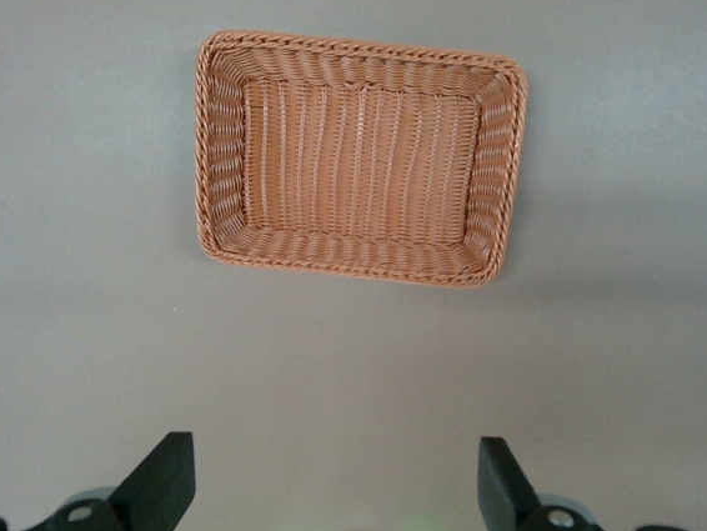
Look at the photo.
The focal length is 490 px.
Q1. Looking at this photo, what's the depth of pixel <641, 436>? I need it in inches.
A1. Around 25.0 inches.

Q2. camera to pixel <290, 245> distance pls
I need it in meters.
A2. Pixel <290, 245> sits about 0.583 meters away.

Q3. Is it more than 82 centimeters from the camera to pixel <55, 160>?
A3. no

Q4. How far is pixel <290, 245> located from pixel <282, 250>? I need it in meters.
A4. 0.013 meters or so.

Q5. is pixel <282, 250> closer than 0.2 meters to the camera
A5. no

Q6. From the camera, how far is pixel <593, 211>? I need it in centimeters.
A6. 57.5 centimeters.

